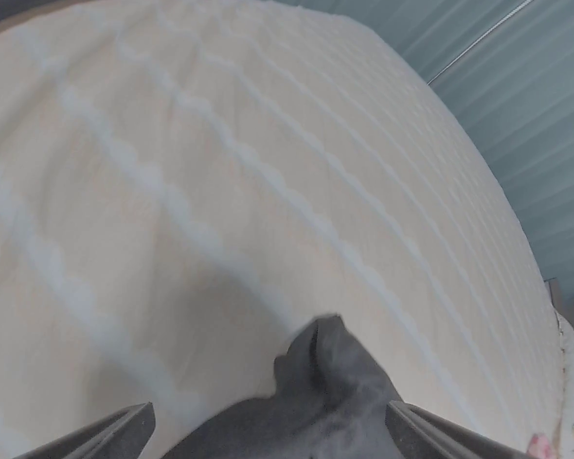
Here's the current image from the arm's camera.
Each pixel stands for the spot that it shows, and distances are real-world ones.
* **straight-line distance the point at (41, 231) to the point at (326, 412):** 181 mm
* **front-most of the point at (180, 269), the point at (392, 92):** the point at (180, 269)
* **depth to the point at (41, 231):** 94 mm
